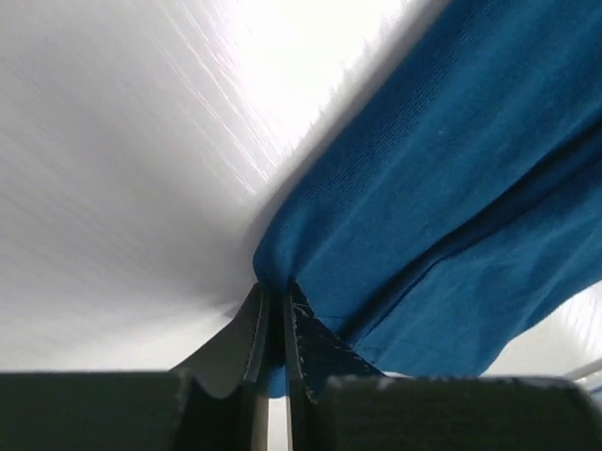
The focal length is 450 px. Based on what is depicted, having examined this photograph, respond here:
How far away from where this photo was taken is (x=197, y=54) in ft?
0.283

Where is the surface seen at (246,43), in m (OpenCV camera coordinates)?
(-0.011, -0.035, 0.089)

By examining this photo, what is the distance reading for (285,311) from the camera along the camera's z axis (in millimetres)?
117

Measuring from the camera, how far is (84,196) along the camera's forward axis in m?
0.100

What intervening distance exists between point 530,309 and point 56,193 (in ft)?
0.619

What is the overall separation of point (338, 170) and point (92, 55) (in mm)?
63

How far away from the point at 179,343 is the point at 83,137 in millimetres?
91

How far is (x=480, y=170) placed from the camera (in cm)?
13.7

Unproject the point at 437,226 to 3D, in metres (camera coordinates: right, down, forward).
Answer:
(0.044, 0.000, 0.147)

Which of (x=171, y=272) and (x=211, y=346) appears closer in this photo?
(x=211, y=346)

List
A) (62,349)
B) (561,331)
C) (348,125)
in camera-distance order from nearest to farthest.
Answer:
(348,125) < (62,349) < (561,331)

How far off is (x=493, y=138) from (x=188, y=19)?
0.090m

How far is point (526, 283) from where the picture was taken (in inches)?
7.28

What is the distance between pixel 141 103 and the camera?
0.292 feet

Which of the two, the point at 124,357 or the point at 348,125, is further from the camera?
the point at 124,357

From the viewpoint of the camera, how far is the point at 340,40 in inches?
3.79

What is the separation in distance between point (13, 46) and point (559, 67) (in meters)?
0.125

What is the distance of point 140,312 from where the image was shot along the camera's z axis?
0.451 feet

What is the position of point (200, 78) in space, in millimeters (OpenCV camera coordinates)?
(-20, -29, 90)

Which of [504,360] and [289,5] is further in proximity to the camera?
[504,360]

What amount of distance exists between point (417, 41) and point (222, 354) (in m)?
0.080

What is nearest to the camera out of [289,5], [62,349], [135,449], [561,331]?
[135,449]

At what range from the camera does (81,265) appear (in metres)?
0.115
